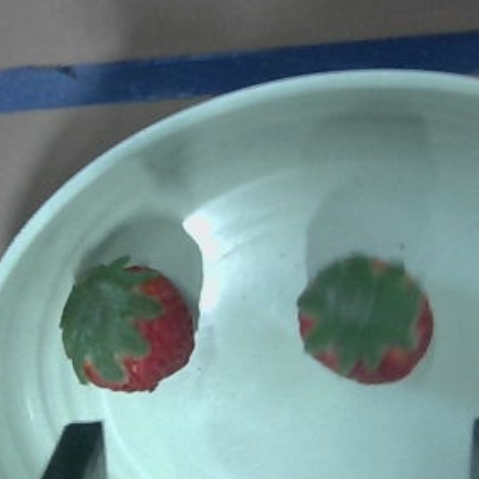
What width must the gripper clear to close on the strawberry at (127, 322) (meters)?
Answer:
It measures about 0.031m.
